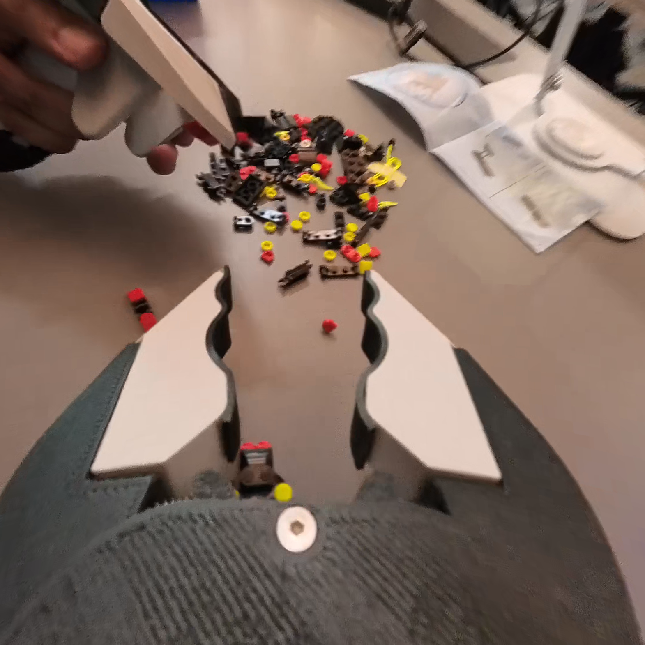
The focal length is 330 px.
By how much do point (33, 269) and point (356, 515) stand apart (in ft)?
0.762

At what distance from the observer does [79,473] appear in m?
0.060

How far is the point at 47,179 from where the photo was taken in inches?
8.36

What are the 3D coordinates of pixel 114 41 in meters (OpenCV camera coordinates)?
(-0.089, -0.120, 0.126)

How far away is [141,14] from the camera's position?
11.2 centimetres

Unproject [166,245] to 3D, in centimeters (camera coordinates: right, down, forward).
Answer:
(-10.7, -5.3, 21.2)

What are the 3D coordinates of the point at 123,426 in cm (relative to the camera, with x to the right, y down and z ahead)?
(-4.2, 2.1, 6.8)

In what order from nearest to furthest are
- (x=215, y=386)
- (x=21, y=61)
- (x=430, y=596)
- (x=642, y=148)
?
1. (x=430, y=596)
2. (x=215, y=386)
3. (x=21, y=61)
4. (x=642, y=148)

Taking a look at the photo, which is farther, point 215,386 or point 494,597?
point 215,386

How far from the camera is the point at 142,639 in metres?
0.041

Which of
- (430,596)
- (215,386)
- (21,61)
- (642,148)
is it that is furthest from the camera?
(642,148)

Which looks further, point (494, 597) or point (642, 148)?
point (642, 148)

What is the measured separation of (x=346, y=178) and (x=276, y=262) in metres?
0.104

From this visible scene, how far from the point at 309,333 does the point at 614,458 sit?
201 millimetres

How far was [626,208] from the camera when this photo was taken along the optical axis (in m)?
0.334

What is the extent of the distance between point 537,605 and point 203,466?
0.057m

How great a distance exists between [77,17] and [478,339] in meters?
0.275

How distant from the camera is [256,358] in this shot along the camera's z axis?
196 millimetres

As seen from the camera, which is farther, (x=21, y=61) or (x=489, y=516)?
(x=21, y=61)

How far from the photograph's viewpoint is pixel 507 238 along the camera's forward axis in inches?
11.31

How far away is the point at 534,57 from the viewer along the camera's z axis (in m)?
0.454

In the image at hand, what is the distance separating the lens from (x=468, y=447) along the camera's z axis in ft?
0.230

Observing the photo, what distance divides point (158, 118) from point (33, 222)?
0.119 meters
